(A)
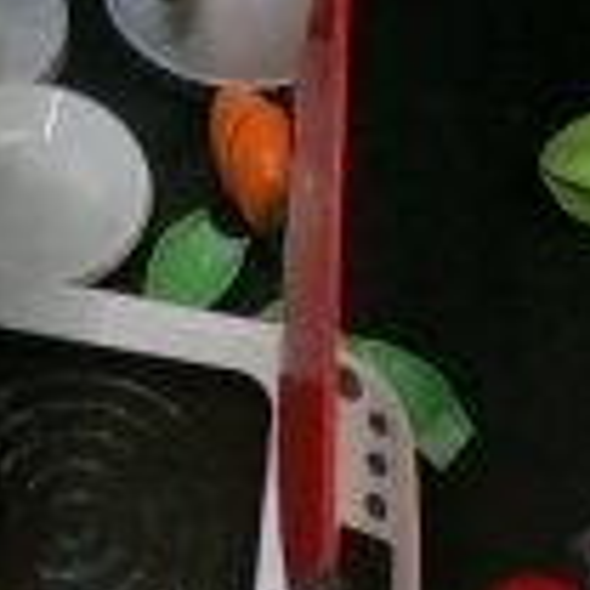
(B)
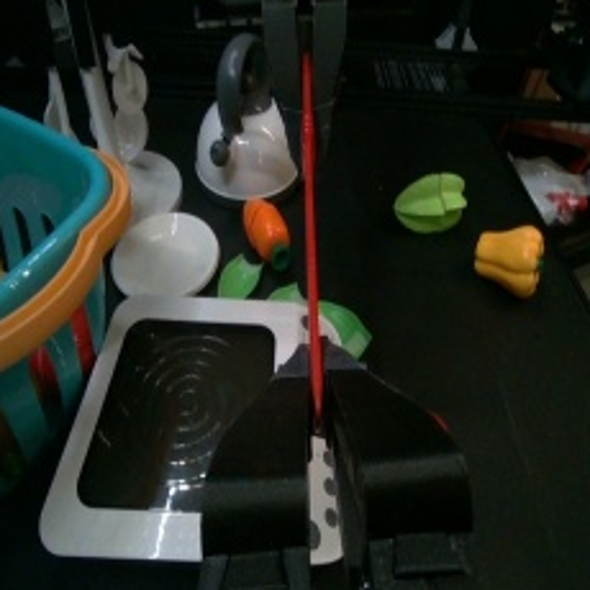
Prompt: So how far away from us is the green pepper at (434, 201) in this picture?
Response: approximately 16.5 in

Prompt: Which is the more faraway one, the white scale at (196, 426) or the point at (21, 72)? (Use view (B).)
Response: the point at (21, 72)

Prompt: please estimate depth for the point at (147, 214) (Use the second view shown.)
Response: approximately 14.8 in

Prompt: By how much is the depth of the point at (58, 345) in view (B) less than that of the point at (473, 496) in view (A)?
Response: 3.9 in

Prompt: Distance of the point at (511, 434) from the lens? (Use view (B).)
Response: approximately 11.5 in

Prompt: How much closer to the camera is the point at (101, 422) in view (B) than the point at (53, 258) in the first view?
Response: 4.1 in

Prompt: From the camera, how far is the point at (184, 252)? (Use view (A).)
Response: approximately 13.9 in

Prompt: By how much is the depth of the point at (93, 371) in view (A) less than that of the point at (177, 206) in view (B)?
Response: 4.0 in

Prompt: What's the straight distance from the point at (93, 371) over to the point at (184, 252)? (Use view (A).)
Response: approximately 2.6 in

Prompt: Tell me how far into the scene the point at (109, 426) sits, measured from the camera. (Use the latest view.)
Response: approximately 9.6 in

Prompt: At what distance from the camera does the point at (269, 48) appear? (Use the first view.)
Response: approximately 15.9 in

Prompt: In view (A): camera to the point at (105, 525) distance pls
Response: approximately 10.5 in

